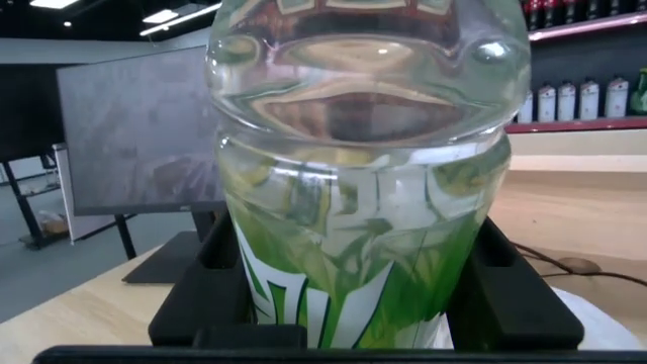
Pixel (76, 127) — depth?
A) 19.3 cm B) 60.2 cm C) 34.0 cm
B
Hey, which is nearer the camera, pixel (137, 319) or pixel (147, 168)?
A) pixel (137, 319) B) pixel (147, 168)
A
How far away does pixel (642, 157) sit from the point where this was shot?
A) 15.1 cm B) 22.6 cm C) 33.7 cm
C
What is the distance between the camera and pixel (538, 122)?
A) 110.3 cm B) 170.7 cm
B
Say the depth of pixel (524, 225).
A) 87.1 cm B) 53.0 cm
B
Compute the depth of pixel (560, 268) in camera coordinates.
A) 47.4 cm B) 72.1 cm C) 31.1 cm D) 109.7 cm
A
